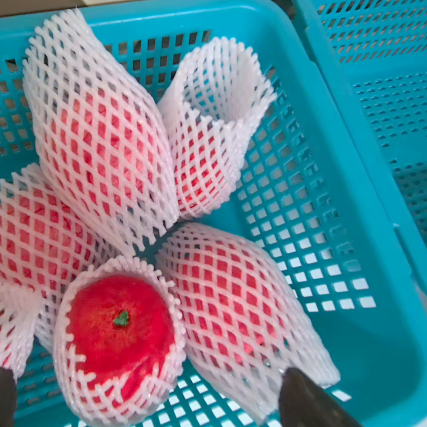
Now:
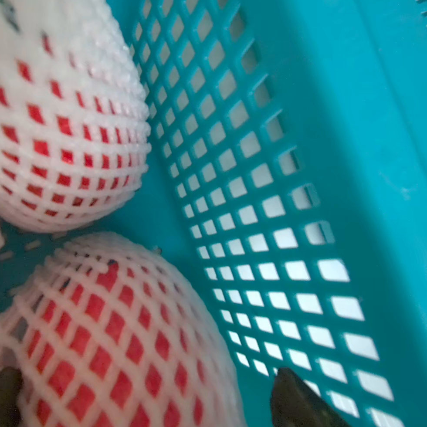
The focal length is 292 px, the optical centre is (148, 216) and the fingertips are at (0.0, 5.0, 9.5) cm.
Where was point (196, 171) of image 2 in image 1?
[249, 200]
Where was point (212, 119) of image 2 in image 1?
[261, 175]
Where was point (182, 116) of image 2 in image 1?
[245, 172]
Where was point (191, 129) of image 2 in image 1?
[248, 179]
